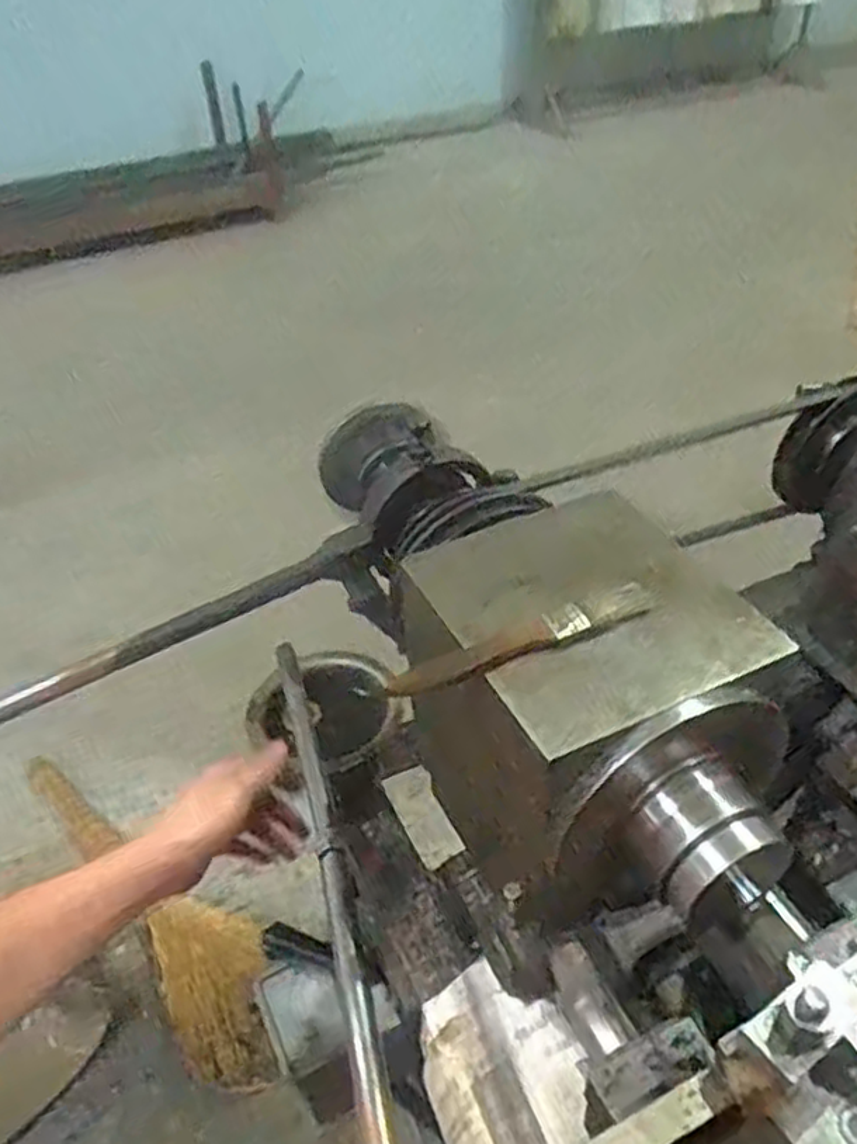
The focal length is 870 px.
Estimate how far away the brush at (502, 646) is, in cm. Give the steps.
Edge pixels: (386, 693), (647, 596)
Physical size across the line of sight: about 14.7 cm
Apparent size = sqrt((647 - 386)^2 + (693 - 596)^2) = 278 px
Distance from the camera = focal length * physical size / apparent size = 870 * 14.7 / 278 = 46.0 cm
